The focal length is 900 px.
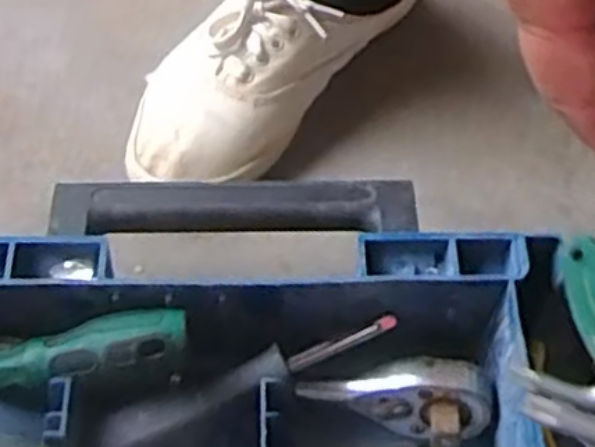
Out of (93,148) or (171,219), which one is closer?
(171,219)

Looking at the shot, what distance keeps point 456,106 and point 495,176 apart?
5.6 centimetres

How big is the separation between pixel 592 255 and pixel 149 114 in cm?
29.2

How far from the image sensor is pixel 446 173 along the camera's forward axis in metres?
0.55

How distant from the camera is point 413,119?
57.2 cm

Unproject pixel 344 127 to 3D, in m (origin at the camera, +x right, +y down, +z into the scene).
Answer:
(0.029, -0.061, 0.565)

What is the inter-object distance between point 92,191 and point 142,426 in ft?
0.39

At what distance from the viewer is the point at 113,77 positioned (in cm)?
58.0

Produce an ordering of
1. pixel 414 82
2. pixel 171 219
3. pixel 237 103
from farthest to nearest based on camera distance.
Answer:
pixel 414 82 → pixel 237 103 → pixel 171 219

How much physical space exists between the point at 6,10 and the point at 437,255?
360 millimetres

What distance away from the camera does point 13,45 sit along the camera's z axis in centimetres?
59.1

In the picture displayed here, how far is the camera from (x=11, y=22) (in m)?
0.60

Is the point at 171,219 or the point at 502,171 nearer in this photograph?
the point at 171,219

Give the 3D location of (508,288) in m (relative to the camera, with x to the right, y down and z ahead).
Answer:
(0.094, 0.029, 0.407)

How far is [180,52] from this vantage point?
55.5 cm

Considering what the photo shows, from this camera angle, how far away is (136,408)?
0.41 metres

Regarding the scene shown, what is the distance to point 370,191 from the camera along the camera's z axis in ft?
1.49

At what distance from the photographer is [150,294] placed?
0.41m

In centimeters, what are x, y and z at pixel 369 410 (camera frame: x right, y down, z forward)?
(3.4, 8.9, 43.2)

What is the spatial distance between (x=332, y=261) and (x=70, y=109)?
196 millimetres

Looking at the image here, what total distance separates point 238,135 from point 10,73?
0.570 feet

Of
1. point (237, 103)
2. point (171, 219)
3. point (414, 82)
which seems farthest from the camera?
point (414, 82)
